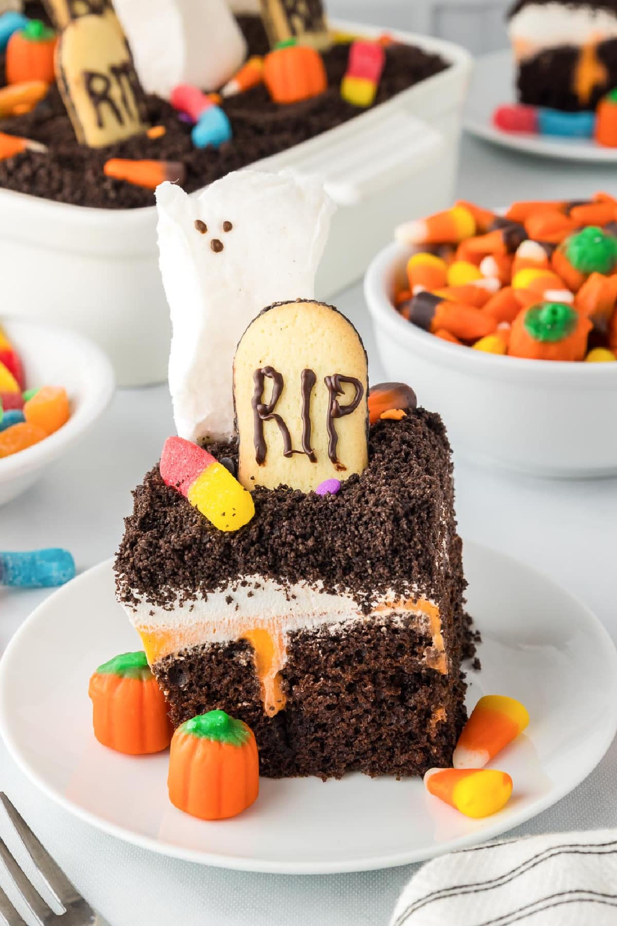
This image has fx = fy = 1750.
How far are the chocolate cake slice located at <312, 608> and the spot at <252, 279> from each other? No need to be exact. -> 3 inches
Is the distance from the camera to the chocolate cake slice located at <312, 608> smaller than the distance from the camera to the spot at <15, 176>? Yes or no? -> yes
is the marshmallow piece located at <230, 279> closer than 28 inches to the camera
Yes or no? -> yes
how far away is the marshmallow piece located at <230, 279> from the orange candy pumpkin located at <213, 767>
No need to be exact. -> 4 inches
the orange candy pumpkin located at <213, 767> further than 8.3 inches from cam
Yes or no? -> yes
What distance is there between the spot at <419, 611> and the spot at <218, 221>? No need to be exact. -> 4 inches
What is the depth value of the spot at <218, 221>? No need to be exact. -> 14 inches
Compute the depth of the spot at <419, 611> in camera coordinates. No need to be exact. -> 14 inches
